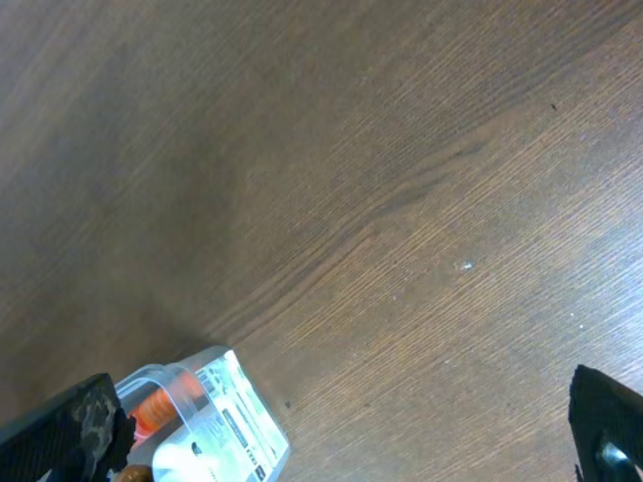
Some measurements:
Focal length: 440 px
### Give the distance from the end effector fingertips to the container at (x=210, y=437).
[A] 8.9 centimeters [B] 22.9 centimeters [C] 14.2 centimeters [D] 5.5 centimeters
B

